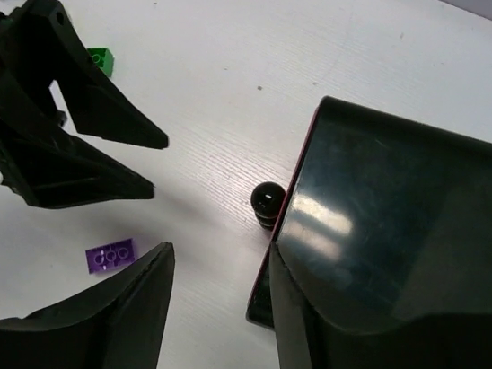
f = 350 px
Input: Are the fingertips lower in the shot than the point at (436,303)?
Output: no
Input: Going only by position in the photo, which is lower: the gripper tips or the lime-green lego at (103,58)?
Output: the gripper tips
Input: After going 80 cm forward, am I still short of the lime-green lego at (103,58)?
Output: no
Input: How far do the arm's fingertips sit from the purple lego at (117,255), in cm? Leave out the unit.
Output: 33.0
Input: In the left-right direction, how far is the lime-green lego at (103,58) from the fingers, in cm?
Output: left 18.1
